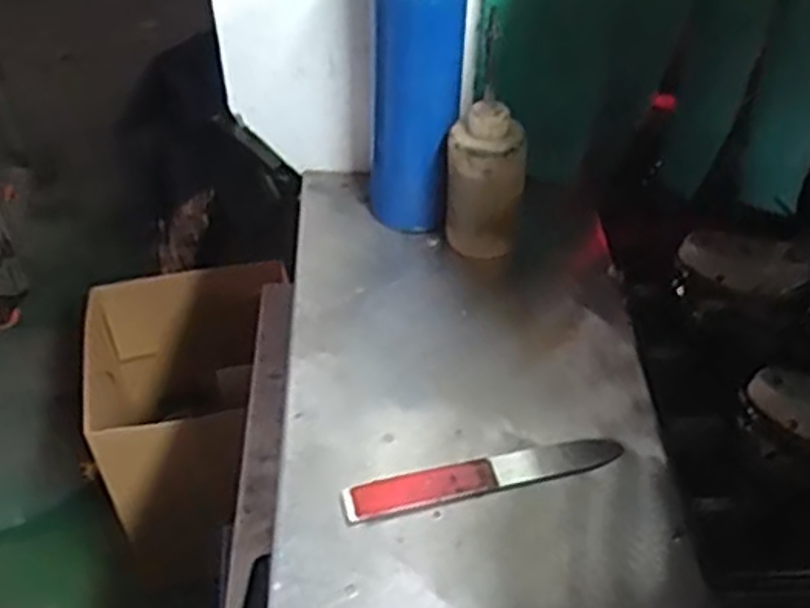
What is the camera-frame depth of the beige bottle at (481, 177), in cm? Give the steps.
Edge pixels: (488, 96), (483, 260)
True size across the line of sight ≈ 11.5 cm
Size in the image = sqrt((488 - 483)^2 + (260 - 96)^2) = 164 px
Focal length ≈ 920 px
Distance from the camera = focal length * true size / size in the image = 920 * 11.5 / 164 = 64.5 cm
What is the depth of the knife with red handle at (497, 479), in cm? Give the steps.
Edge pixels: (342, 508), (622, 445)
True size across the line of sight ≈ 16.6 cm
Size in the image = sqrt((622 - 342)^2 + (508 - 445)^2) = 287 px
Distance from the camera = focal length * true size / size in the image = 920 * 16.6 / 287 = 53.2 cm
